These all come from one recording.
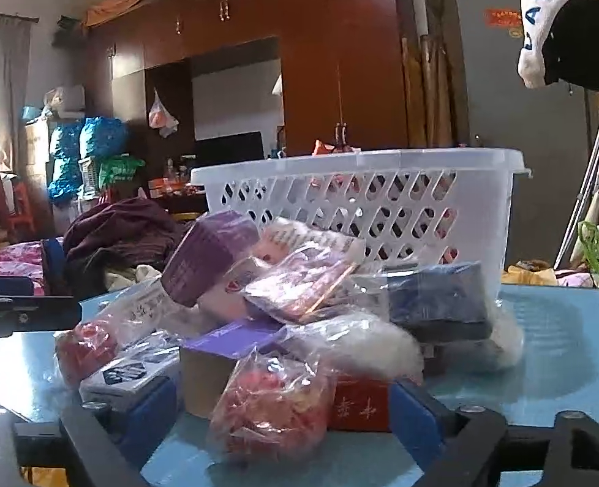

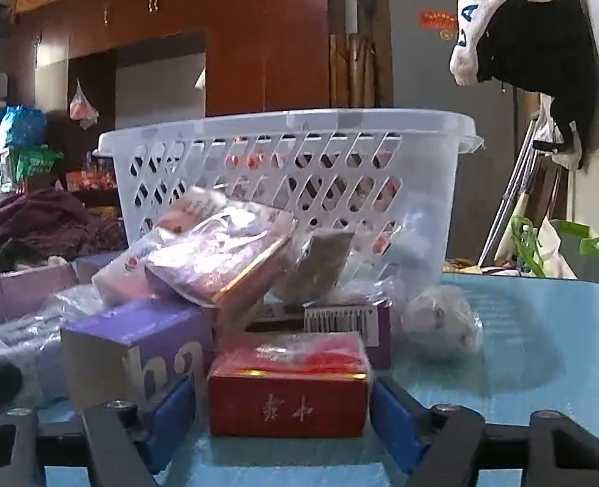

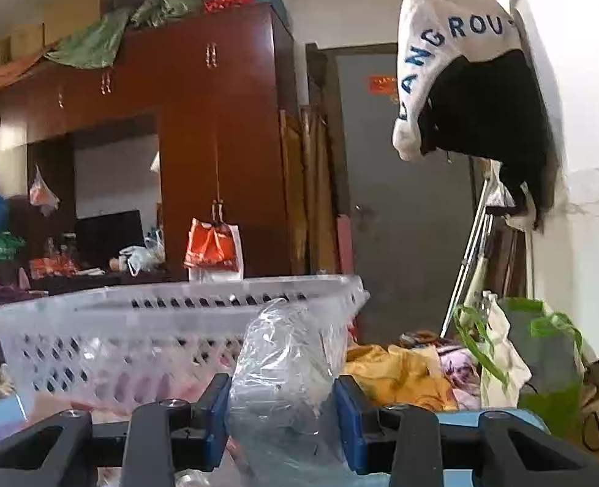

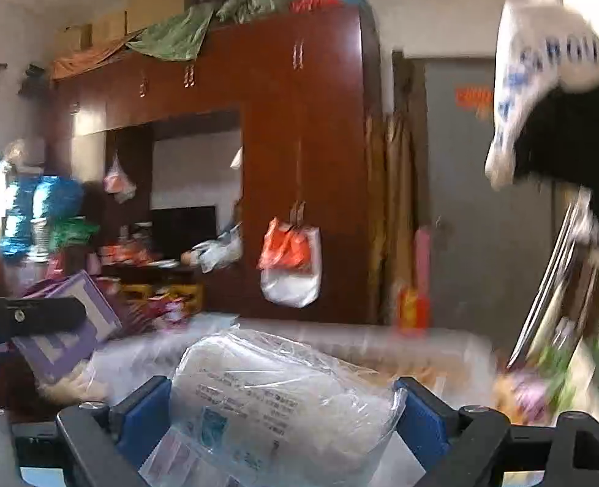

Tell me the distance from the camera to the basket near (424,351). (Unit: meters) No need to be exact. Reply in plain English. The distance between the lens and the basket near (424,351) is 0.4 meters.
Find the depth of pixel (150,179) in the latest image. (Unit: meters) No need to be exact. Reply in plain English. The depth of pixel (150,179) in the latest image is 3.6 meters.
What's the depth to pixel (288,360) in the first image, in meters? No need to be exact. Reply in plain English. The z-distance from the camera to pixel (288,360) in the first image is 0.2 meters.
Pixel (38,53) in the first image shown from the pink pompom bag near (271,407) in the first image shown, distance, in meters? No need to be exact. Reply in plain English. Straight-line distance, pixel (38,53) in the first image shown to the pink pompom bag near (271,407) in the first image shown: 4.5 meters.
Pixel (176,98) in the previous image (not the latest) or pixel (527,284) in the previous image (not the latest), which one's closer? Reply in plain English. Of pixel (527,284) in the previous image (not the latest) and pixel (176,98) in the previous image (not the latest), the one in front from the camera's view is pixel (527,284) in the previous image (not the latest).
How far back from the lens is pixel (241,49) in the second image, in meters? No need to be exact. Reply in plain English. Pixel (241,49) in the second image sits 2.6 meters from the camera.
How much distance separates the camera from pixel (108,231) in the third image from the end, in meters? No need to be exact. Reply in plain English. Along the camera's viewing axis, pixel (108,231) in the third image from the end is 1.6 meters out.
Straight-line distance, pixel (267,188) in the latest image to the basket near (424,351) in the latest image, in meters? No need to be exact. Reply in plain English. Measured point to point, pixel (267,188) in the latest image and the basket near (424,351) in the latest image are 2.4 meters apart.
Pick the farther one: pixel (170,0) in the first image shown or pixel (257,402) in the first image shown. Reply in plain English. When pixel (170,0) in the first image shown and pixel (257,402) in the first image shown are compared by camera distance, the farther is pixel (170,0) in the first image shown.
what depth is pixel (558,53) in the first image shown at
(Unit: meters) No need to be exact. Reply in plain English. Pixel (558,53) in the first image shown has a depth from the camera of 1.1 meters.
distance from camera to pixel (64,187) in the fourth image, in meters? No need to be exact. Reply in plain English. Pixel (64,187) in the fourth image lies at roughly 3.1 meters from the camera.
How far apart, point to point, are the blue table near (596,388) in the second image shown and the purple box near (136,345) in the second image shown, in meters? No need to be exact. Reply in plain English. Straight-line distance, the blue table near (596,388) in the second image shown to the purple box near (136,345) in the second image shown: 0.2 meters.
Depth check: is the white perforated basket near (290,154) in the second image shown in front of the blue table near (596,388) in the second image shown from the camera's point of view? no
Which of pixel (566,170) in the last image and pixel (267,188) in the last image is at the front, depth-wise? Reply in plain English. Of the two, pixel (566,170) in the last image and pixel (267,188) in the last image, the one nearest the camera is pixel (566,170) in the last image.
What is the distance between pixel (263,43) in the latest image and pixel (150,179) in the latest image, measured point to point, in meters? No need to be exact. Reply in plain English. Between pixel (263,43) in the latest image and pixel (150,179) in the latest image, the distance is 1.5 meters.
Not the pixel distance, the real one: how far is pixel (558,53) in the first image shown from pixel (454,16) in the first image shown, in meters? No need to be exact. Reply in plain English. A straight line from pixel (558,53) in the first image shown to pixel (454,16) in the first image shown would be 1.8 meters long.
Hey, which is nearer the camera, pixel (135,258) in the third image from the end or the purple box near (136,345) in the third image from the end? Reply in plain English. Between pixel (135,258) in the third image from the end and the purple box near (136,345) in the third image from the end, the lens is nearest to the purple box near (136,345) in the third image from the end.
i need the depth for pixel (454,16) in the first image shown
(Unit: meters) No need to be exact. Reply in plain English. From the lens, pixel (454,16) in the first image shown is about 2.6 meters away.
